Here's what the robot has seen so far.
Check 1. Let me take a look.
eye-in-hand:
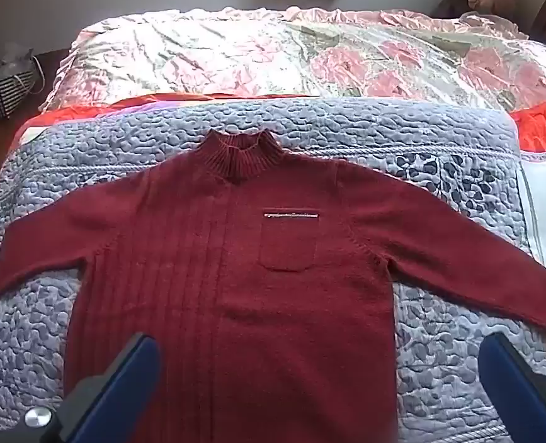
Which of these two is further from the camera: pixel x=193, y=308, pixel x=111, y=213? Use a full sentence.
Of pixel x=193, y=308 and pixel x=111, y=213, the one farther from the camera is pixel x=111, y=213.
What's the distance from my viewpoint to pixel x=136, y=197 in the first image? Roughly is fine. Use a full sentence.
Pixel x=136, y=197 in the first image is at a depth of 66 cm.
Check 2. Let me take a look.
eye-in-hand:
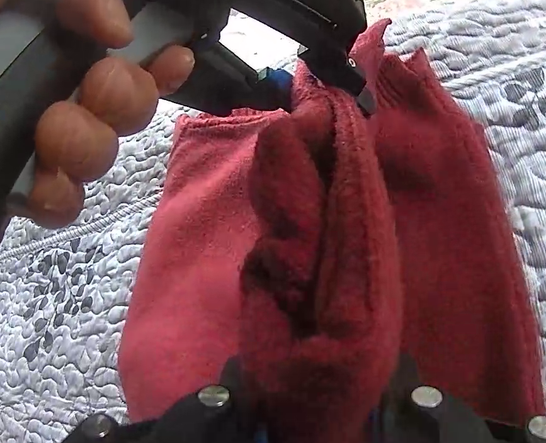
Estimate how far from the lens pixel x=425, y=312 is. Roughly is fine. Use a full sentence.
Pixel x=425, y=312 is at a depth of 18 cm.
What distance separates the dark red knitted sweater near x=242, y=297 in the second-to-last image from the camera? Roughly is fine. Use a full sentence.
From where the picture was taken, the dark red knitted sweater near x=242, y=297 in the second-to-last image is about 55 cm away.
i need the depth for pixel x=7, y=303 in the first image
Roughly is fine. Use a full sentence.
The estimated depth of pixel x=7, y=303 in the first image from the camera is 57 cm.
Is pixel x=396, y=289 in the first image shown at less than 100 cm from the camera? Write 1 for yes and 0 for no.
1
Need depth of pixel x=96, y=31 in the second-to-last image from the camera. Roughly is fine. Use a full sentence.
Pixel x=96, y=31 in the second-to-last image lies at roughly 137 cm from the camera.
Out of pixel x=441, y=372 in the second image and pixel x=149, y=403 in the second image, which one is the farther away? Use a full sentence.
Comparing pixel x=149, y=403 in the second image and pixel x=441, y=372 in the second image, the more distant object is pixel x=149, y=403 in the second image.
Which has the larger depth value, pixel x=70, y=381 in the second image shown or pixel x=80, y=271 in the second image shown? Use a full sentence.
Measured from the camera, the farther of pixel x=70, y=381 in the second image shown and pixel x=80, y=271 in the second image shown is pixel x=80, y=271 in the second image shown.
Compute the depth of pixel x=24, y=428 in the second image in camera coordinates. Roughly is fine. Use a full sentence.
Pixel x=24, y=428 in the second image has a depth from the camera of 31 cm.
